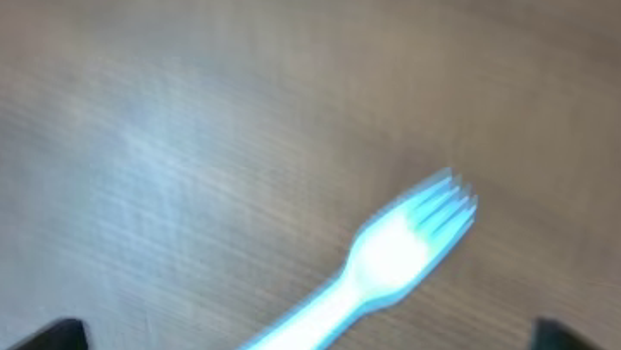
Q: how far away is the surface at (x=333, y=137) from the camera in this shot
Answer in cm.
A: 23.6cm
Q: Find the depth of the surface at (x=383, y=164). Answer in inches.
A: 9.2in
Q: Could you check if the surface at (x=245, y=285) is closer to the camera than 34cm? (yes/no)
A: yes
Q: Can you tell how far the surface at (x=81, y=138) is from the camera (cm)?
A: 23.3cm
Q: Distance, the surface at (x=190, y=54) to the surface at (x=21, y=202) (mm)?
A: 92mm
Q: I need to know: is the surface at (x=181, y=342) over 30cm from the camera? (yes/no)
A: no
